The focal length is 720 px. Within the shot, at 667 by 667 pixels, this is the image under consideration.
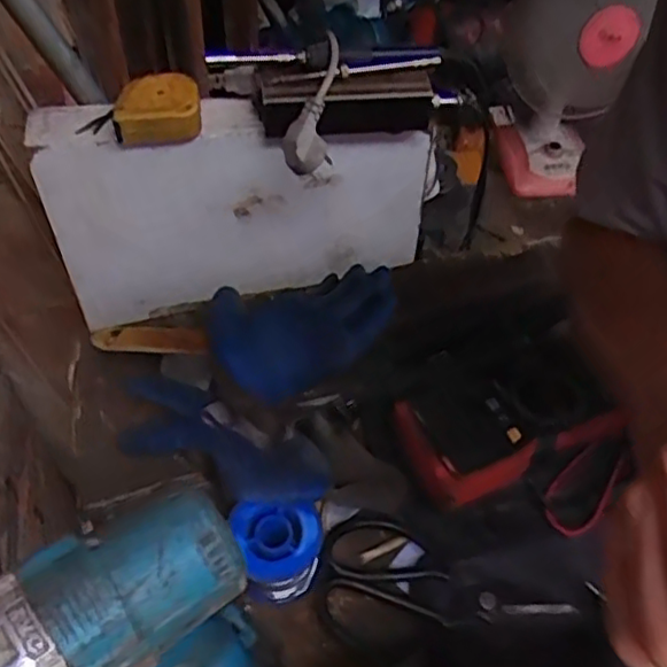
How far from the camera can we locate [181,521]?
0.957 ft

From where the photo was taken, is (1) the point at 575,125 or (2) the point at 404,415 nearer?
(2) the point at 404,415

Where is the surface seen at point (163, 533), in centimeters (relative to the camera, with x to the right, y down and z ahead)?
(-6.8, 8.0, 28.8)

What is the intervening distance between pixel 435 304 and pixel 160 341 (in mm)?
240

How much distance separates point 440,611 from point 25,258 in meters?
0.682

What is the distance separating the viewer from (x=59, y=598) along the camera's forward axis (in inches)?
10.50

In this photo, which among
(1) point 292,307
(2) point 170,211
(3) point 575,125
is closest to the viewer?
(1) point 292,307

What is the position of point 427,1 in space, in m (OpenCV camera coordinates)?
(0.252, -0.889, 1.926)

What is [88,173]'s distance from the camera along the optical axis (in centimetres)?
63.8

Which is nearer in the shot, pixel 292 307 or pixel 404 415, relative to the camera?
pixel 404 415

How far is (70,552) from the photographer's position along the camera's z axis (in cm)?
28.4

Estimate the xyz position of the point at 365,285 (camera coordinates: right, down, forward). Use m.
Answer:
(0.027, -0.041, 0.613)

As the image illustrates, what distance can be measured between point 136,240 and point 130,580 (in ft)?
1.578

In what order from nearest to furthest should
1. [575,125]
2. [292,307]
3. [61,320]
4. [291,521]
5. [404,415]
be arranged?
1. [291,521]
2. [404,415]
3. [292,307]
4. [61,320]
5. [575,125]

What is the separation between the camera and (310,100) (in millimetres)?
589

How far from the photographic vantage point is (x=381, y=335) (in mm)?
593

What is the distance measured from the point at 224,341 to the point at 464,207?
97.6cm

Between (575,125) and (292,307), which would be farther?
(575,125)

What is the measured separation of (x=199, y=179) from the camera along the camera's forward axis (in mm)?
660

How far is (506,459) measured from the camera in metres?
0.511

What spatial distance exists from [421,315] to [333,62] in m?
0.225

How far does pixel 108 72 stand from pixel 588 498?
74.1 cm

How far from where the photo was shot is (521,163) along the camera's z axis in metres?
1.848
